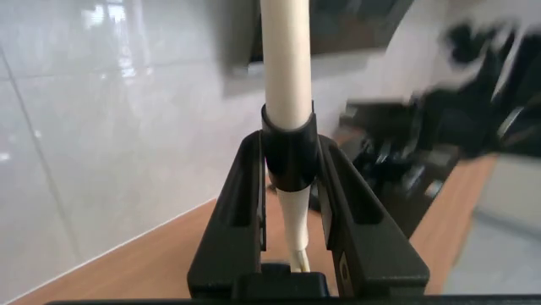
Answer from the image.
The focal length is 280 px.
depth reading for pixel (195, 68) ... 64 centimeters.
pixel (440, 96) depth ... 30 centimeters.
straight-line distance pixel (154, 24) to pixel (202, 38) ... 12 centimeters.
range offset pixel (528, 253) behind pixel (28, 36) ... 123 centimeters.
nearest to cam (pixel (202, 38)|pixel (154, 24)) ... Pixel (154, 24).
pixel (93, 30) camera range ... 47 centimeters.
